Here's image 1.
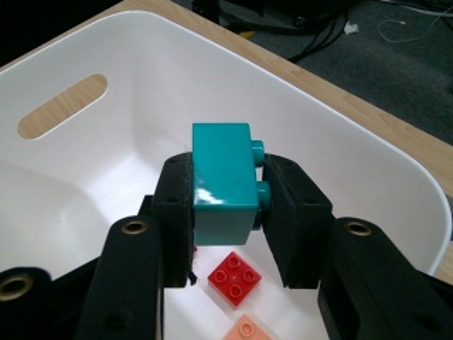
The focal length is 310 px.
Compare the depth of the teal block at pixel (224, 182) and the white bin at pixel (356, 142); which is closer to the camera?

Comparing how far the teal block at pixel (224, 182) and the white bin at pixel (356, 142) are from the camera, the nearer is the teal block.

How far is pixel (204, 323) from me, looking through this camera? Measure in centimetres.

The distance from the camera to pixel (204, 323) is 24.7 centimetres.

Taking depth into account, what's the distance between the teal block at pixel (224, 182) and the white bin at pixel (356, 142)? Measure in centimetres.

Taking depth into account, the teal block at pixel (224, 182) and the white bin at pixel (356, 142) are 10.6 centimetres apart.

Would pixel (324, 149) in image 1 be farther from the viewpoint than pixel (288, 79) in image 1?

No

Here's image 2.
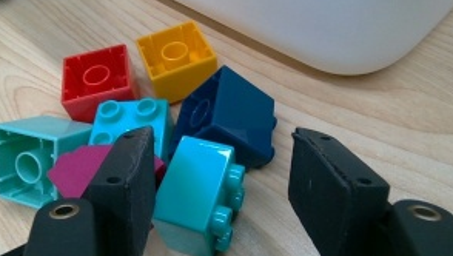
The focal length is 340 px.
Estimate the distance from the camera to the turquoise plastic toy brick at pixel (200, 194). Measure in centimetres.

The turquoise plastic toy brick at pixel (200, 194) is at a depth of 10.1 centimetres.

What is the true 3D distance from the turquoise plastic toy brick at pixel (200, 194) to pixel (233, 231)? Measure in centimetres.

A string stretched from the turquoise plastic toy brick at pixel (200, 194) to pixel (233, 231) would measure 3.4 centimetres.

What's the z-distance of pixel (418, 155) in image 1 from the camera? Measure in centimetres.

The camera sees pixel (418, 155) in image 1 at a depth of 34.2 centimetres.

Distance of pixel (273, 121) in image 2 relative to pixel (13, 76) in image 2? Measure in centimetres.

As the crow flies, pixel (13, 76) in image 2 to pixel (273, 121) in image 2 is 15.7 centimetres.

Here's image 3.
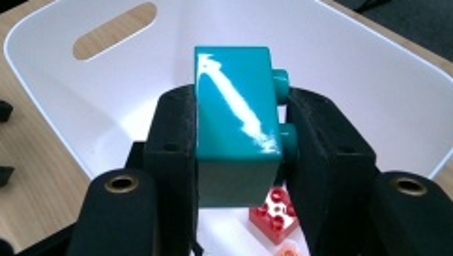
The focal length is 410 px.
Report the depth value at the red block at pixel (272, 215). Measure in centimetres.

Along the camera's viewing axis, the red block at pixel (272, 215) is 31.4 centimetres out.

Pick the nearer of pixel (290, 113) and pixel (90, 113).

In this photo, of pixel (290, 113) and pixel (90, 113), the one closer to the camera is pixel (290, 113).

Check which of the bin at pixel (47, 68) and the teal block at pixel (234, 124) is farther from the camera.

Given the bin at pixel (47, 68) and the teal block at pixel (234, 124), the farther one from the lens is the bin.

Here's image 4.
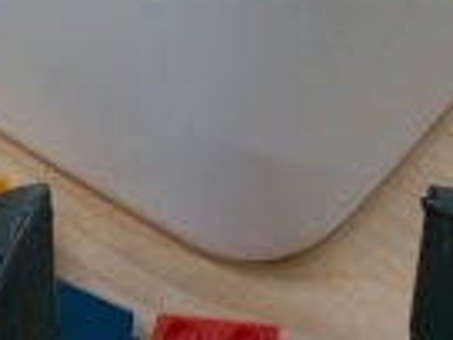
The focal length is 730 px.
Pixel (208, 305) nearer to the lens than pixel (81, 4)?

No

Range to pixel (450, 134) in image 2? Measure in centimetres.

Seen from the camera, pixel (450, 134) in image 2 lies at a depth of 15.0 centimetres.

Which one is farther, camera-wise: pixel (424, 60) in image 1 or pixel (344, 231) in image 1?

Out of pixel (424, 60) in image 1 and pixel (344, 231) in image 1, the one further from the camera is pixel (424, 60) in image 1.

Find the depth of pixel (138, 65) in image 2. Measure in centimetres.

Pixel (138, 65) in image 2 sits 18.8 centimetres from the camera.

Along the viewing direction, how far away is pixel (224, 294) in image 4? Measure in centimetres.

Looking through the camera, pixel (224, 294) in image 4 is about 20.9 centimetres away.

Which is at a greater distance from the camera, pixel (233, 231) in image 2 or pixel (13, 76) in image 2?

Of pixel (233, 231) in image 2 and pixel (13, 76) in image 2, the one sitting further away is pixel (13, 76) in image 2.

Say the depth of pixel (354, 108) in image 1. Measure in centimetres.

The estimated depth of pixel (354, 108) in image 1 from the camera is 37.9 centimetres.

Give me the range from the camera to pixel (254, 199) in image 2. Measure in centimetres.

The z-distance from the camera to pixel (254, 199) in image 2 is 13.6 centimetres.

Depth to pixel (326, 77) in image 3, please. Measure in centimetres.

The camera sees pixel (326, 77) in image 3 at a depth of 30.5 centimetres.

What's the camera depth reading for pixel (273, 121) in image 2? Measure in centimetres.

From where the picture was taken, pixel (273, 121) in image 2 is about 14.4 centimetres away.

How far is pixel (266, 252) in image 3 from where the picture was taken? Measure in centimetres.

The camera's distance to pixel (266, 252) in image 3 comes out to 32.0 centimetres.

